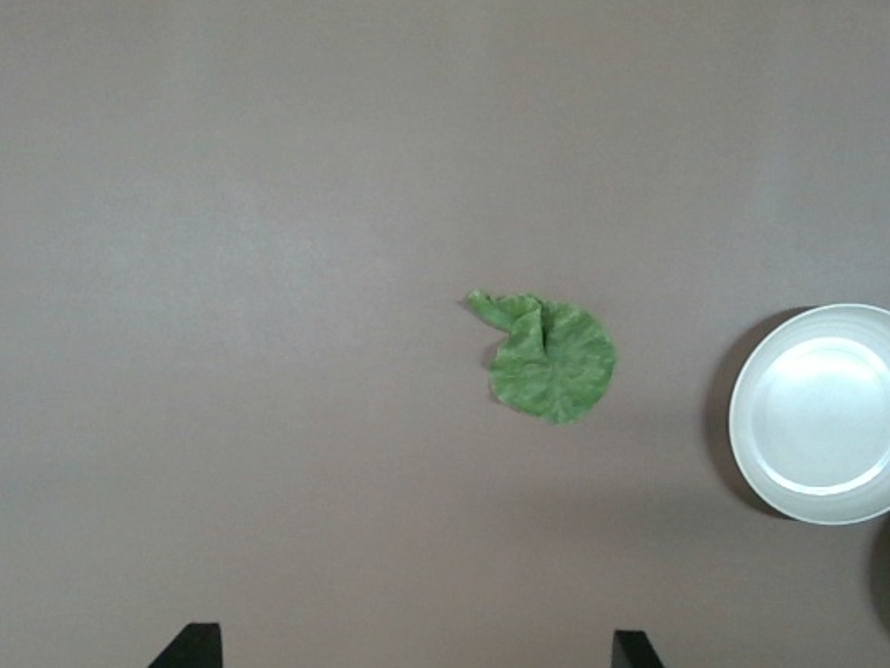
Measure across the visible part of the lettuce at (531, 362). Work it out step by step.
Real size ~ 10.2 cm
Edge pixels: (519, 412), (548, 302)
Size in the image = sqrt((548 - 519)**2 + (412 - 302)**2) = 114 px
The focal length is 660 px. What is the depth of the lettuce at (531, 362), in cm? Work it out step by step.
Distance from the camera = focal length * real size / size in the image = 660 * 10.2 / 114 = 59.1 cm
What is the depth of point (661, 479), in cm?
61.3
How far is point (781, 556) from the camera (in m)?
0.62
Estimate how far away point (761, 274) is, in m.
0.59
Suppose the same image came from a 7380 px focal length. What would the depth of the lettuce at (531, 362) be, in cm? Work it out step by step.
Distance from the camera = focal length * real size / size in the image = 7380 * 10.2 / 114 = 660.3 cm
